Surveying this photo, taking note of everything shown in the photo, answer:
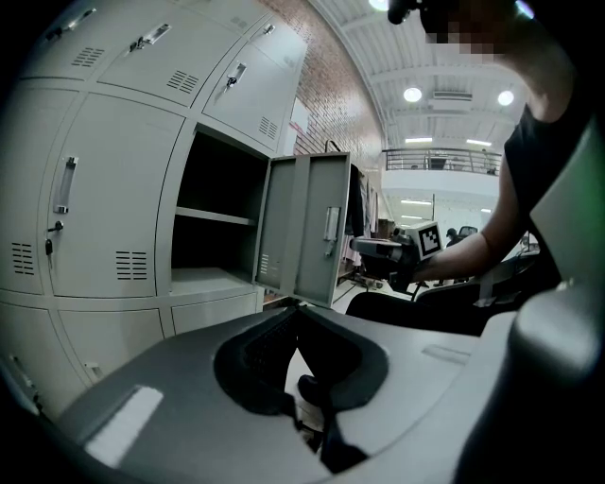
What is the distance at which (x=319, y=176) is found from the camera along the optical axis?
381mm

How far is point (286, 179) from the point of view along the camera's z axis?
0.416 m

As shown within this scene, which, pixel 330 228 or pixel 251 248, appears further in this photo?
pixel 251 248

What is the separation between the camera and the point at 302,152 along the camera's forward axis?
110.1 cm

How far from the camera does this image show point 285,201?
41.8cm

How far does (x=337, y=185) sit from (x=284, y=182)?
16.6 cm

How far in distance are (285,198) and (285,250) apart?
0.159 metres

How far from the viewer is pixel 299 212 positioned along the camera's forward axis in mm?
400

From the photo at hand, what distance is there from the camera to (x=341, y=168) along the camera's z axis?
14.10 inches

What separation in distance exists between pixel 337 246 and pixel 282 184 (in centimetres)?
25.0

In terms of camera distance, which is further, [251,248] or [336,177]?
[251,248]

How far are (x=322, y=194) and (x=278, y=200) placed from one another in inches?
5.52

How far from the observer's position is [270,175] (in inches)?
17.38

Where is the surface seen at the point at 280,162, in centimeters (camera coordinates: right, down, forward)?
(-7.2, -25.7, 42.5)

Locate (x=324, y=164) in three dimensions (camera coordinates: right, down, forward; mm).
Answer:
(64, -217, 375)

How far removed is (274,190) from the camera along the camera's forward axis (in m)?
0.436

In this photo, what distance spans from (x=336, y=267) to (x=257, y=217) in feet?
1.036

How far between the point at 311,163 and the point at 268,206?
18.7 centimetres

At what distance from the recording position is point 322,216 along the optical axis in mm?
375

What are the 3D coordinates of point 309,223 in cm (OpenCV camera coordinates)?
(2.0, -4.9, 39.1)
